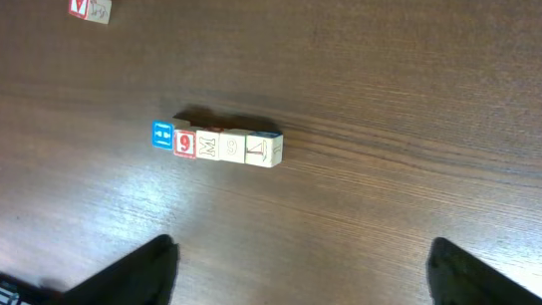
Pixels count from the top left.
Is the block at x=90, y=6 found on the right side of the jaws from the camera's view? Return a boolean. false
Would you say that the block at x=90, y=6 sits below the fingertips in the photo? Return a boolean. false
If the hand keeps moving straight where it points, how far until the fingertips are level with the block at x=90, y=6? 33.5cm
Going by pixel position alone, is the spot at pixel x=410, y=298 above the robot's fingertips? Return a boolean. false
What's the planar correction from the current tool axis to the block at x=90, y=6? 25.3cm to the left / 5.2cm up
